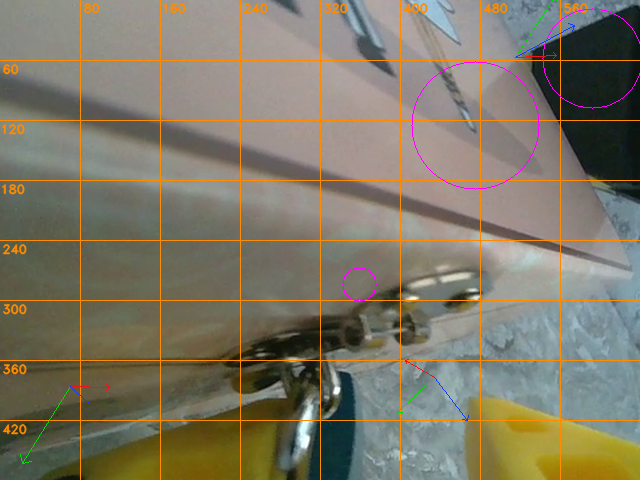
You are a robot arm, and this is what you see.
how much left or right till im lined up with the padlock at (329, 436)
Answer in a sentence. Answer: It's 8 millimeters to the left.
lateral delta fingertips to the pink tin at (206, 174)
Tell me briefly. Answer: Just about 12 millimeters to the left.
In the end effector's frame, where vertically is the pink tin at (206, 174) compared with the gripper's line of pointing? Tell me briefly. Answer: 60 millimeters up relative to the gripper axis.
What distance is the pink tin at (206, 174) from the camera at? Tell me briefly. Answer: Maybe 34 millimeters.
